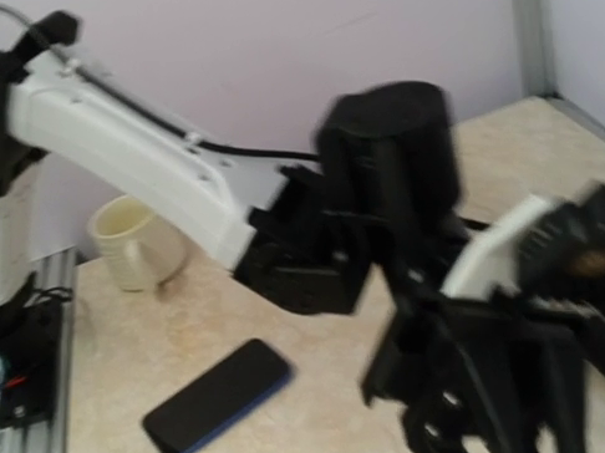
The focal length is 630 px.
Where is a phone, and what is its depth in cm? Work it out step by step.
Pixel: (252, 373)
Edge pixels: (155, 444), (278, 355)
Size in the image = sqrt((278 - 155)^2 + (444 - 355)^2) = 152 px
Real size: about 14.5 cm
Distance = focal length * real size / size in the image = 630 * 14.5 / 152 = 60.1 cm
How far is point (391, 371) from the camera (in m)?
0.271
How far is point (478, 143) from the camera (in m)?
0.816
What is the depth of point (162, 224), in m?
0.764
